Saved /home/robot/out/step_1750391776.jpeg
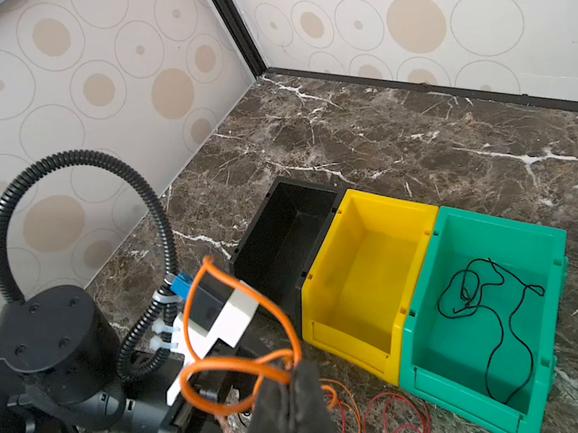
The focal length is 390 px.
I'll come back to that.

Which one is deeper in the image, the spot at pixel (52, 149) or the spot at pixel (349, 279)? the spot at pixel (52, 149)
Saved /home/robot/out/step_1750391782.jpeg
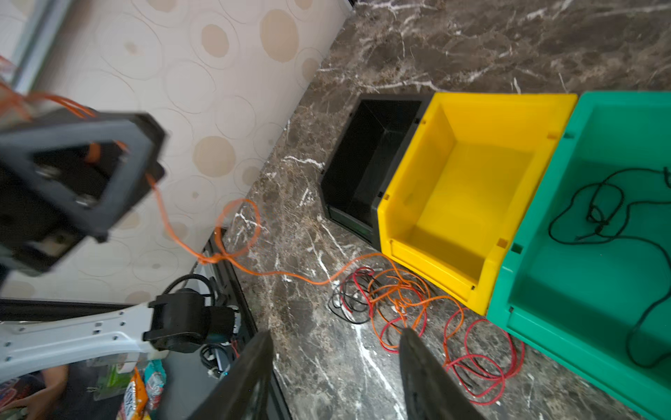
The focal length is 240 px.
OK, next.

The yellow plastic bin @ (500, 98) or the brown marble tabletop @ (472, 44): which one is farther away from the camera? the brown marble tabletop
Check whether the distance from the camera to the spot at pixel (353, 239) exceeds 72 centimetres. no
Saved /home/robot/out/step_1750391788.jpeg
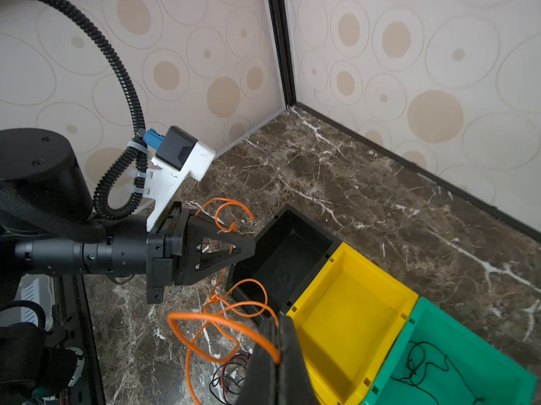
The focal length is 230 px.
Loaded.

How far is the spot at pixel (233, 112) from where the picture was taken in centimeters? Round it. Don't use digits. sixty-nine centimetres
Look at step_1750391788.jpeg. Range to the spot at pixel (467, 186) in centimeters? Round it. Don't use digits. forty-six centimetres
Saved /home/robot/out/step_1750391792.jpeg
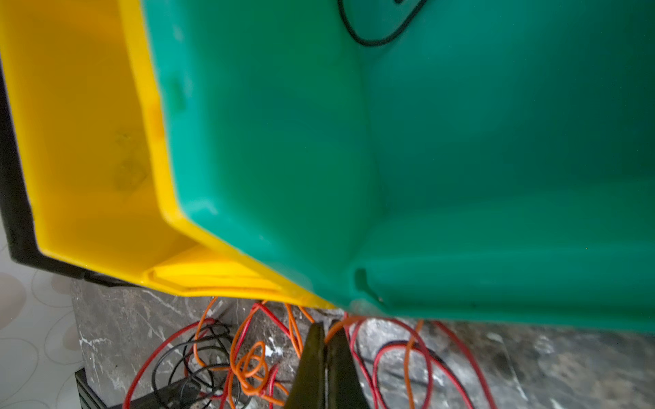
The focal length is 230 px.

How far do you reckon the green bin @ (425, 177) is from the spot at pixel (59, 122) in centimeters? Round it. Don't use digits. sixteen centimetres
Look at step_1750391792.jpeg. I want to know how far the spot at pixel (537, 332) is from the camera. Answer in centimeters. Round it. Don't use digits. eight centimetres
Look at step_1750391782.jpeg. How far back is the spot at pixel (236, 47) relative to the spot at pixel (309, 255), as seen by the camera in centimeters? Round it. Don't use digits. fourteen centimetres
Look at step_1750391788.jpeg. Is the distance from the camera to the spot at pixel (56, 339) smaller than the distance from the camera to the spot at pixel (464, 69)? no
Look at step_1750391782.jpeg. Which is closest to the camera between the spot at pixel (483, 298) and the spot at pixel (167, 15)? the spot at pixel (483, 298)
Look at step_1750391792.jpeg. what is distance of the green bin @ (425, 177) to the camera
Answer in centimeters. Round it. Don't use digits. nine centimetres
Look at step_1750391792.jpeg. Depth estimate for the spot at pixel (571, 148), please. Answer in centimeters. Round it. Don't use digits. seven centimetres
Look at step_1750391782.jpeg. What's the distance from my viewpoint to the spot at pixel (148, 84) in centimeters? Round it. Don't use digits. fifty centimetres
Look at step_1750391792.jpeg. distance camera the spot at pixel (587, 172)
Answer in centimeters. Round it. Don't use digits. seven centimetres
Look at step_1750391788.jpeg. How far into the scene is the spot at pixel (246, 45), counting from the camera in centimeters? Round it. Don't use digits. sixty-one centimetres
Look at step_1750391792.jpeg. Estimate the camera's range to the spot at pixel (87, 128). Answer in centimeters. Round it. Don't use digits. eleven centimetres
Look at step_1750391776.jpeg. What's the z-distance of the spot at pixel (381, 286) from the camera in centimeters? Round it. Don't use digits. fifty-one centimetres
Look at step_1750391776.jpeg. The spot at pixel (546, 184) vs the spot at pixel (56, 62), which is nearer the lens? the spot at pixel (546, 184)
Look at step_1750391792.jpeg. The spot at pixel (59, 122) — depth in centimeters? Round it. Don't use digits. ten centimetres
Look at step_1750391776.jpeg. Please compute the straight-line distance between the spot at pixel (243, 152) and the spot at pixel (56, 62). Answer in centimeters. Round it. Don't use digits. thirty-six centimetres
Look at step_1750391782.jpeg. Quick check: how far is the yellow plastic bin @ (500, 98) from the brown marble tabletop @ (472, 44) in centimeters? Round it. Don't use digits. nineteen centimetres
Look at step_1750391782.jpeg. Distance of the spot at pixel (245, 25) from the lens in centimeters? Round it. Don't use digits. fifty-five centimetres
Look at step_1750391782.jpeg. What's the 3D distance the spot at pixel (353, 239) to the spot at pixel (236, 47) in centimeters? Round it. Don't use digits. fifty-two centimetres
